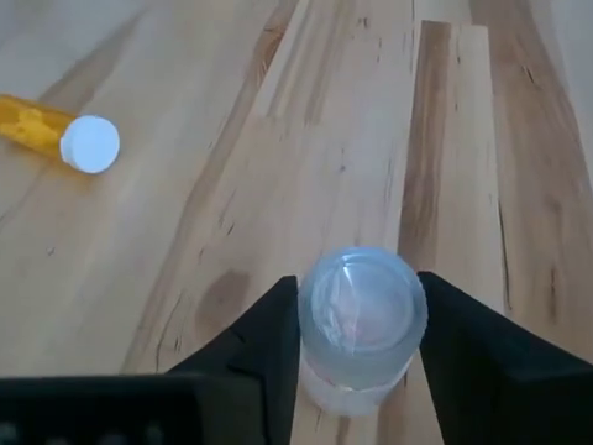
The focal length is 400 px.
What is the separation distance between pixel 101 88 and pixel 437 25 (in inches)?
8.60

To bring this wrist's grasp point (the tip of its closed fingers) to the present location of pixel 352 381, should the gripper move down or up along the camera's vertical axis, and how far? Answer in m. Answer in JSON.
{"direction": "down", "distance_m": 0.019}

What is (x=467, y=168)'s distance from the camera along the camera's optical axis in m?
0.19

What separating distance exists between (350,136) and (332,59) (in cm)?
6.8

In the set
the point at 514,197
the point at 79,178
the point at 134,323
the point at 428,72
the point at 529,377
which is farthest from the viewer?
the point at 428,72

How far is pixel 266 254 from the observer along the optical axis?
174mm

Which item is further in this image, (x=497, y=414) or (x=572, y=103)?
(x=572, y=103)

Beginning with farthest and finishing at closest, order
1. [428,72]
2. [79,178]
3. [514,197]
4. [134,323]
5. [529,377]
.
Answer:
1. [428,72]
2. [79,178]
3. [514,197]
4. [134,323]
5. [529,377]

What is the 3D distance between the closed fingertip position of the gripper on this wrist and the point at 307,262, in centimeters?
6.3

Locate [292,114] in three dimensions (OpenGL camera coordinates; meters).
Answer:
(-0.002, 0.060, -0.222)

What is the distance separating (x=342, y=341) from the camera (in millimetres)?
90

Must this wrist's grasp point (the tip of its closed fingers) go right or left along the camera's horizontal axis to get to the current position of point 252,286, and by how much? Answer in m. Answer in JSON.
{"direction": "left", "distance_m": 0.035}

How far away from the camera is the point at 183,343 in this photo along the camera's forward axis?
0.15 m

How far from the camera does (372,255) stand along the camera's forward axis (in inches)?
3.87

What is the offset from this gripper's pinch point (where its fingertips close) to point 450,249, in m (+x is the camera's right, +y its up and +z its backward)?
(0.049, 0.007, -0.061)

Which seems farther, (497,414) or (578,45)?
(578,45)

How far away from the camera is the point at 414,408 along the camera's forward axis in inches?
5.35

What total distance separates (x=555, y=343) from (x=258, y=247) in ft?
0.40

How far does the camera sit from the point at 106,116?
0.750 ft

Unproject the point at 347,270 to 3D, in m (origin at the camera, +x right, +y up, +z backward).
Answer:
(0.013, -0.012, -0.097)

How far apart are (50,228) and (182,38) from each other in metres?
0.15

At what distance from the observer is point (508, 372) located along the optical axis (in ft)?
0.19

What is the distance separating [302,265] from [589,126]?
0.17 meters

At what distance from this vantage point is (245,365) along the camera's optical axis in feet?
0.20

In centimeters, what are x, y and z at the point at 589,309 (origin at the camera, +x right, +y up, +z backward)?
(11.6, -3.4, -15.0)

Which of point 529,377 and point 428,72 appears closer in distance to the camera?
point 529,377

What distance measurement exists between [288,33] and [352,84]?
0.07 m
